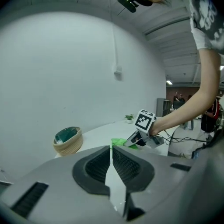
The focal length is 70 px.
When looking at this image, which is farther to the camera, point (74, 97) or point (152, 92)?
point (152, 92)

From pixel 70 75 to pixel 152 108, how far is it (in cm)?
142.8

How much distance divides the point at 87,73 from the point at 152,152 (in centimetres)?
73.2

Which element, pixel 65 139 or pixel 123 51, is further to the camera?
pixel 123 51

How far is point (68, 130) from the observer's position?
0.34m

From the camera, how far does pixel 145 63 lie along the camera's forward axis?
94.9cm

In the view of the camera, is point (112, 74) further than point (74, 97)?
Yes

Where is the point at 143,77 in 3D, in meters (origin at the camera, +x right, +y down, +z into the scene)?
(0.508, -0.563, 0.944)

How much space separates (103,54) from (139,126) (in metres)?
0.75

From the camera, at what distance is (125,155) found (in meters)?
0.07

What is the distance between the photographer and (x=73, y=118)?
0.50 m

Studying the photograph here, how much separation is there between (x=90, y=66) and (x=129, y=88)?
51.3 cm

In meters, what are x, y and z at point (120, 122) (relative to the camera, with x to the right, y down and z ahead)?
(0.092, 0.117, 0.737)

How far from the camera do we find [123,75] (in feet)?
2.40

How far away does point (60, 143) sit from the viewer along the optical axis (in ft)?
0.80

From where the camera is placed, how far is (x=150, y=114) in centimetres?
25.6

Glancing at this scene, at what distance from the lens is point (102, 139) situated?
42.7 centimetres
